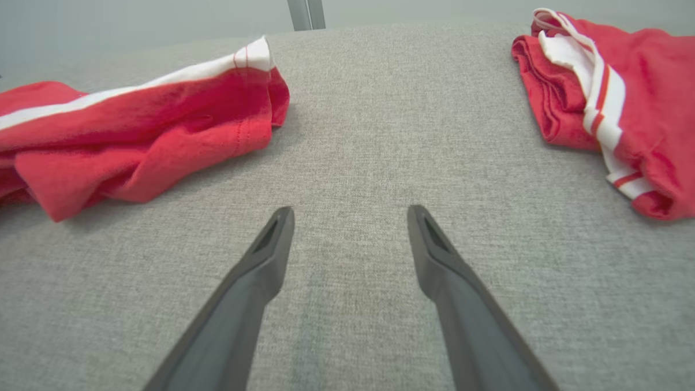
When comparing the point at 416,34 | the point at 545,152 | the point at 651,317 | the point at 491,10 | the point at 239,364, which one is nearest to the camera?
the point at 239,364

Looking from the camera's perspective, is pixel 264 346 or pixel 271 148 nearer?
pixel 264 346

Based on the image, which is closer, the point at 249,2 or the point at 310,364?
the point at 310,364

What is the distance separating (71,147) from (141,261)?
6.9 cm

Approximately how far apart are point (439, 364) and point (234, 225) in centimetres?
11.2

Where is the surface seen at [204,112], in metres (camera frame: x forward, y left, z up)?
(0.153, 0.079, 0.046)

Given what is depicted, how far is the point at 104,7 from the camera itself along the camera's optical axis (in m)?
0.623

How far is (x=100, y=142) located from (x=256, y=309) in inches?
5.38

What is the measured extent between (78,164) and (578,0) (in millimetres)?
804

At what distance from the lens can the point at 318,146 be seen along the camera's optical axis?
178mm

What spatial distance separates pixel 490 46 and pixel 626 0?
56.3 cm

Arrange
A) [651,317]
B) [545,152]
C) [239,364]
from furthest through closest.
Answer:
[545,152]
[651,317]
[239,364]

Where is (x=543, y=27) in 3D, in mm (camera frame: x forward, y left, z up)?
(220, -155, 133)

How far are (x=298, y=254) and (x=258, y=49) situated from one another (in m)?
0.107

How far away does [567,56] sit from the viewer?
0.182 metres

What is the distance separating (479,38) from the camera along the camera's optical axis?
26.1cm

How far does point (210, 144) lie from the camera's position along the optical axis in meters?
0.152

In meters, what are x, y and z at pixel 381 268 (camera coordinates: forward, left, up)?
(0.127, -0.015, -0.032)

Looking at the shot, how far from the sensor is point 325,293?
0.123 meters

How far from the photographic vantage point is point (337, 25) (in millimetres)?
635

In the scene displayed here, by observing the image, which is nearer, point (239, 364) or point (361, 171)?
point (239, 364)

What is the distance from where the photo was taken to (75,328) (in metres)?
0.125

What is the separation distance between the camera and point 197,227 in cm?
14.9
